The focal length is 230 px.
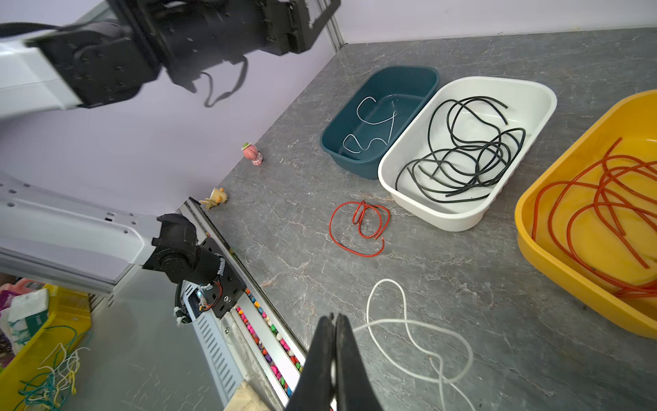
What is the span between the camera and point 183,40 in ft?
0.751

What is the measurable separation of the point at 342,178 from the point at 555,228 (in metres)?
0.334

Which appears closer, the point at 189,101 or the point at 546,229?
the point at 546,229

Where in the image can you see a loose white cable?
(387, 281)

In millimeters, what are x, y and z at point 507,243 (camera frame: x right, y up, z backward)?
(229, -56, -300)

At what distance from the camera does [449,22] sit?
0.589 m

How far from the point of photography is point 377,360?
29.4 cm

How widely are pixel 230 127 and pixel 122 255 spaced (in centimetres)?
46.3

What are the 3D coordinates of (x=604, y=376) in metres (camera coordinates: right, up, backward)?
(0.253, -0.156, -0.213)

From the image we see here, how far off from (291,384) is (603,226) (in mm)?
383

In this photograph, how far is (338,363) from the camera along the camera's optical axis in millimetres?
70

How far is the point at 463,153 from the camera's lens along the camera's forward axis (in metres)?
0.389

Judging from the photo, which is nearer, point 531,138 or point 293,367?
point 293,367

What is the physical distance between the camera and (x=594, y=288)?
0.199 metres

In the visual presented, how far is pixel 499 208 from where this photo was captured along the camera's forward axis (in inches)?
12.84

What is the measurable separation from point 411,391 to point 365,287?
12.4 centimetres

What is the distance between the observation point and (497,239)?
0.307 meters

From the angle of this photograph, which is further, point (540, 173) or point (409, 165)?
point (409, 165)
